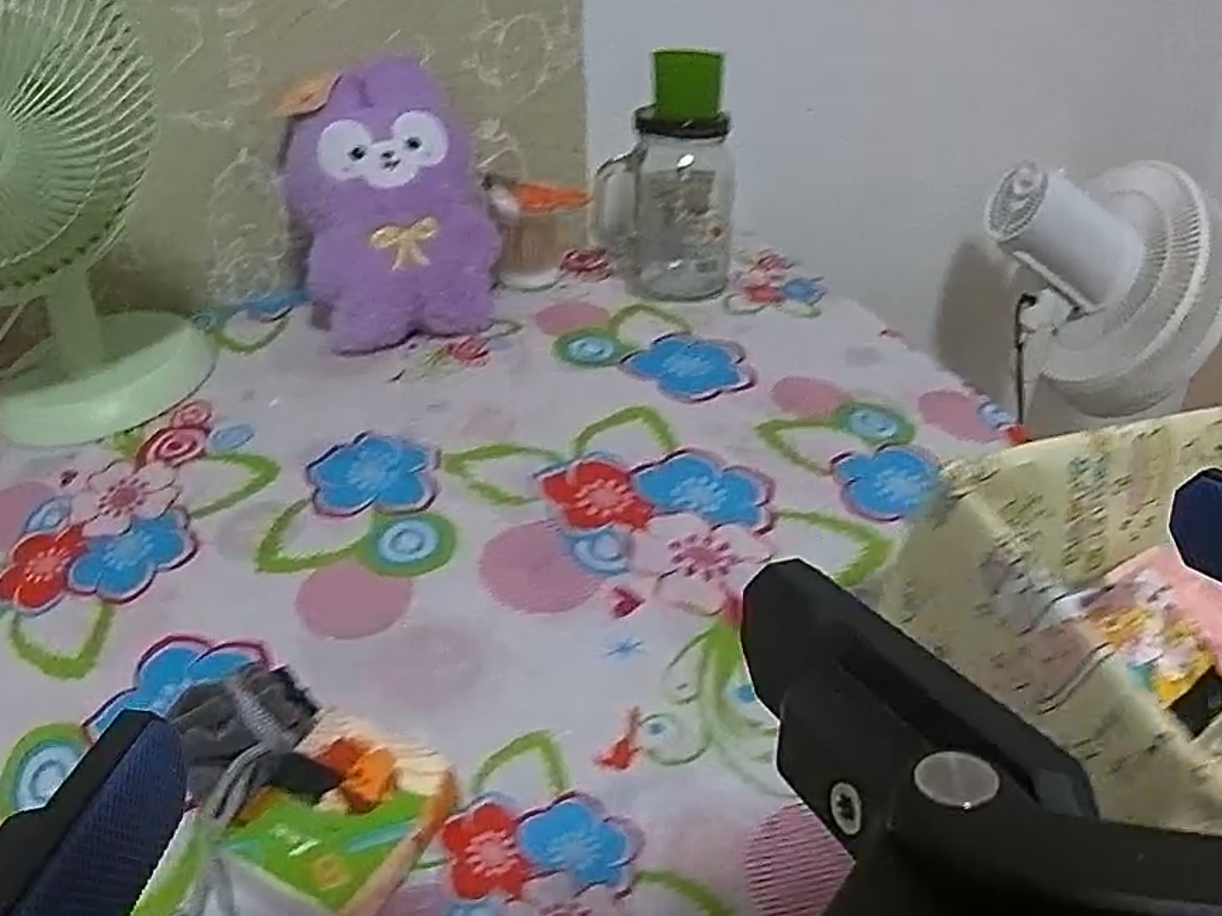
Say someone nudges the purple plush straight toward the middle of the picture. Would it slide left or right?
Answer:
right
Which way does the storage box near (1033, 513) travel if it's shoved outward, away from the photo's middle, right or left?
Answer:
right
